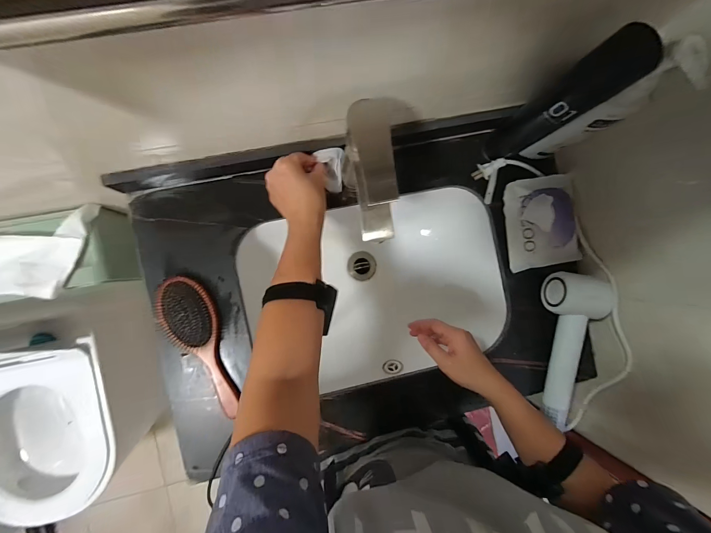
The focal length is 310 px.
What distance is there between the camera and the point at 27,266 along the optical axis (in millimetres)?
504

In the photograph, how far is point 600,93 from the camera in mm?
338

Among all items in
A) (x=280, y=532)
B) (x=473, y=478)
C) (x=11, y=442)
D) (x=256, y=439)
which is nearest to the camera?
(x=280, y=532)

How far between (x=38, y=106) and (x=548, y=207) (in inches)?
33.08

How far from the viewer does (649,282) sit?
44.2 cm

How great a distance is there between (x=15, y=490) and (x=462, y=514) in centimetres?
129.5

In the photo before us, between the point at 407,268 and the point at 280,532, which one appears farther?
the point at 407,268

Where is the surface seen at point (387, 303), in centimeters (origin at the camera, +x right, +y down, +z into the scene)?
(6.7, 7.9, 65.5)

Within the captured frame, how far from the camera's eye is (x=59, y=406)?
39.06 inches

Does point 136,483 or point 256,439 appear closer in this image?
point 256,439

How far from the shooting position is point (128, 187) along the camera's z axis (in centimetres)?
46.5

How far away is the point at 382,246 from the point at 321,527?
48.8 cm

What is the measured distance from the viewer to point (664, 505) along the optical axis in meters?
0.293

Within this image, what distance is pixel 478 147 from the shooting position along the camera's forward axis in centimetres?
52.8

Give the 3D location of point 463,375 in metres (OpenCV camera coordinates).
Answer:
(0.150, 0.152, 0.431)

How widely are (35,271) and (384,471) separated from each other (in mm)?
643

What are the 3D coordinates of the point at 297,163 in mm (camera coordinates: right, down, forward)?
(-78, -138, 417)

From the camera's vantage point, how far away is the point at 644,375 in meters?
0.473

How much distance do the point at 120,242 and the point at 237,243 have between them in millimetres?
263

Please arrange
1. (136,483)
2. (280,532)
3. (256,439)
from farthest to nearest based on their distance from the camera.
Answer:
(136,483)
(256,439)
(280,532)

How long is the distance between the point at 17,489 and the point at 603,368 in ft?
4.997

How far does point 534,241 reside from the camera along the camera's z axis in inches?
19.51

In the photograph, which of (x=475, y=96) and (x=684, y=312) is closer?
(x=684, y=312)
